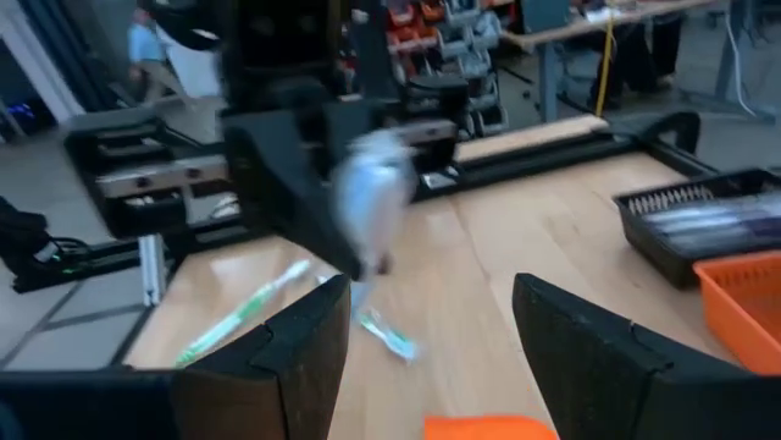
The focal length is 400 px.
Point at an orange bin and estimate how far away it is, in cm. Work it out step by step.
Position in the image: (738, 279)
Endpoints: (737, 257), (737, 357)
Size in the image = 357 - 257 = 100 px
Actual size ≈ 7.6 cm
Distance = focal length · actual size / size in the image = 400 · 7.6 / 100 = 30.4 cm
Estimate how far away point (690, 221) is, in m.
0.377
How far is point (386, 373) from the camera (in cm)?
35.4
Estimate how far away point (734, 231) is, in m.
0.350
